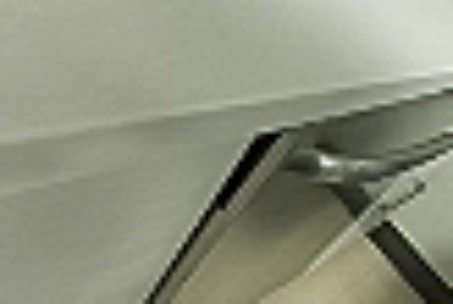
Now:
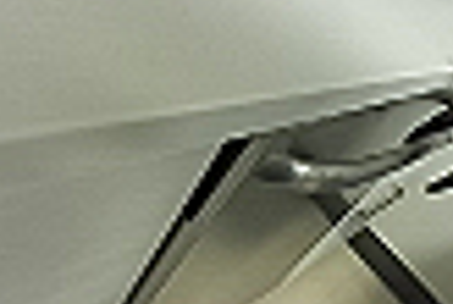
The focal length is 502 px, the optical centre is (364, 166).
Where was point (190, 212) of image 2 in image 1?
[223, 200]
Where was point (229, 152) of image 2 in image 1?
[260, 144]
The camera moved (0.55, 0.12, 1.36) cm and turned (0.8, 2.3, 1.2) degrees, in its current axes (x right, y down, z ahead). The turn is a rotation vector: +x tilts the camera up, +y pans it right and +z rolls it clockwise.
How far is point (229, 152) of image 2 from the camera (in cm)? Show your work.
Match in image 1: (260, 144)
Lens distortion: small
Corrected for the turn = (260, 144) rotated by (-0.8, -2.3, -1.2) degrees = (238, 153)
Parallax in x = 238 − 229 = 9 px, too small to triangulate
Estimated depth ≈ 44.7 cm
